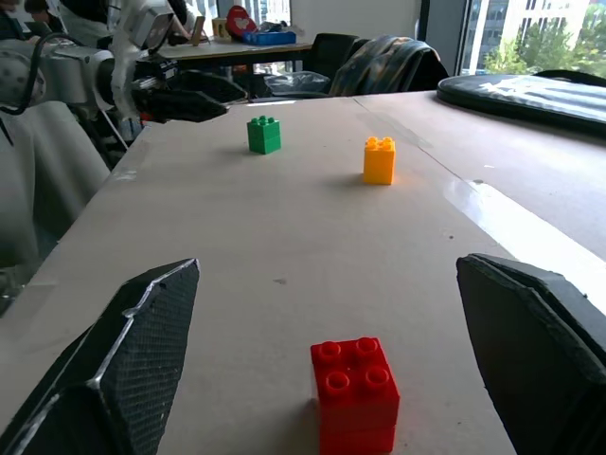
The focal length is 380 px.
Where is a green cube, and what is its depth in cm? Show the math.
Location: (263, 139)
Endpoints: (262, 116), (265, 153)
Span in the image = √((265 - 262)² + (153 - 116)²) = 37 px
True span ≈ 4.7 cm
Distance = focal length · true span / span in the image = 380 · 4.7 / 37 = 48.3 cm
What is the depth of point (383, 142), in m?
0.37
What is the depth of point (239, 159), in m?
0.46
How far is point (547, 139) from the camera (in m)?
0.46
